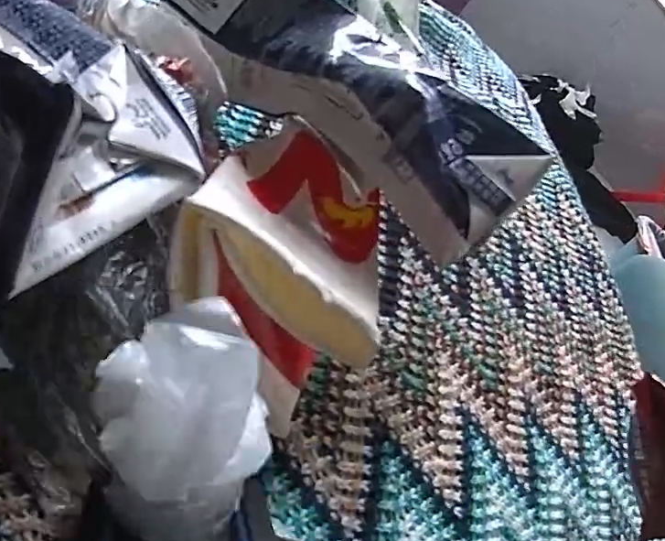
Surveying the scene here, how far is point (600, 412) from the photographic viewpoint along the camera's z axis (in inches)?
10.18

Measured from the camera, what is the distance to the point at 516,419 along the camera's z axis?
216 millimetres

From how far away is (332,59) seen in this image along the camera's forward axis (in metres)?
0.159

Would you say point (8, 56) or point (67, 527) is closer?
point (8, 56)

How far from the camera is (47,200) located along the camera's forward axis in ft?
0.257

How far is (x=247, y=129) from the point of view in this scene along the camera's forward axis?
0.709 ft

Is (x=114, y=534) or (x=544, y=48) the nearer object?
(x=114, y=534)

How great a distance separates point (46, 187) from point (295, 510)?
10.8 centimetres

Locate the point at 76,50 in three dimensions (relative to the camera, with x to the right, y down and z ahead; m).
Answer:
(-0.057, -0.054, 0.116)

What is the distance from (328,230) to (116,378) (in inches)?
3.64

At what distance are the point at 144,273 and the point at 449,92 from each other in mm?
103

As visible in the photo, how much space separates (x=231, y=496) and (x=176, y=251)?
0.056 metres

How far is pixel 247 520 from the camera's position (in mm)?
99

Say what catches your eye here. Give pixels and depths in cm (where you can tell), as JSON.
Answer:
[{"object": "zigzag-knit cloth", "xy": [503, 491], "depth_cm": 19.2}, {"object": "clear plastic bag", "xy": [184, 411]}]

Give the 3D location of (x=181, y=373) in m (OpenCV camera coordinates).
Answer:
(-0.026, 0.018, 0.095)

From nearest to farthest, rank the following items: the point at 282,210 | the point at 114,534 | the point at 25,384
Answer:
the point at 114,534, the point at 25,384, the point at 282,210

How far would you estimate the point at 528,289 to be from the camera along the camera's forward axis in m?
0.272

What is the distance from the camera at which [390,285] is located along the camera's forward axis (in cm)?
21.3
